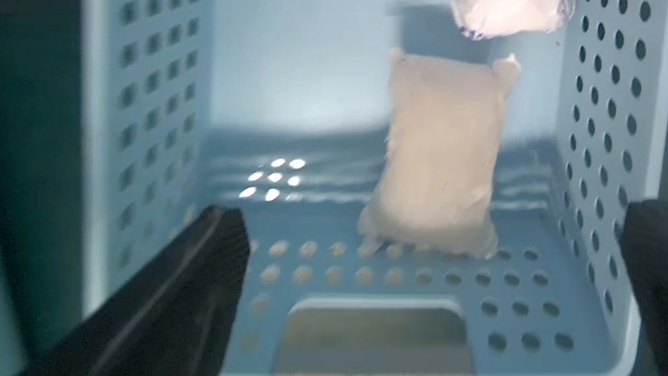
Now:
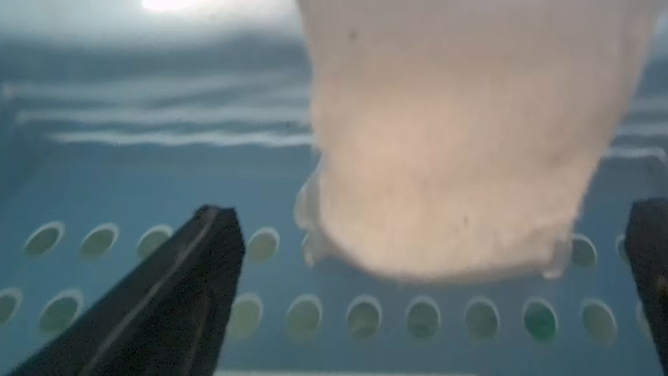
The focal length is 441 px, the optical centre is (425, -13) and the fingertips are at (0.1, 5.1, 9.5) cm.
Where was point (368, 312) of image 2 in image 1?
[397, 275]
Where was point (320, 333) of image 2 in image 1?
[372, 282]
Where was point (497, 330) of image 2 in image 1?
[461, 282]
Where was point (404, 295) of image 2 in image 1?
[416, 265]
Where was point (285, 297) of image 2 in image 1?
[352, 270]
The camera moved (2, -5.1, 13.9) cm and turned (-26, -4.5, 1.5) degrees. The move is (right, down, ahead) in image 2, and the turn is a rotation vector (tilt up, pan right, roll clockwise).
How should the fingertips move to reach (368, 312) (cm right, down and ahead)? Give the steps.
In image 1: (397, 275)
Lens distortion: small
With the camera's turn undone = (397, 275) rotated by (26, 4.5, -1.5) degrees = (438, 42)
Parallax in y = 42 - 312 = -270 px
Pixels from centre = 42 - (-13) = 55 px
Depth = (focal length * move down - pixels from centre * move ahead) / parallax = (441 * (-5.1) - 55 * 13.9) / (-270) = (-2249.1 - 764.5) / (-270) = -3013.6 / (-270) = 11.2 cm
Right of the camera ~ -1.4 cm
Down from the camera ~ 7.7 cm
Offset = (right, down, depth) - fingertips = (-1.4, 7.7, 11.2) - (0.1, 5.1, 9.5) = (-1.5, 2.6, 1.7) cm
Between the fingers? no
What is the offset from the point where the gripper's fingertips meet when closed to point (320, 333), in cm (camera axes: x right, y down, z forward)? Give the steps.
In image 1: (372, 282)
Lens distortion: small
With the camera's turn undone = (372, 282) rotated by (26, 4.5, -1.5) degrees = (417, 47)
Parallax in y = 47 - 333 = -286 px
Pixels from centre = 47 - (-13) = 60 px
Depth = (focal length * move down - pixels from centre * move ahead) / parallax = (441 * (-5.1) - 60 * 13.9) / (-286) = (-2249.1 - 834) / (-286) = -3083.1 / (-286) = 10.8 cm
Right of the camera ~ -2.6 cm
Down from the camera ~ 7.9 cm
Offset = (right, down, depth) - fingertips = (-2.6, 7.9, 10.8) - (0.1, 5.1, 9.5) = (-2.7, 2.8, 1.3) cm
Between the fingers? no
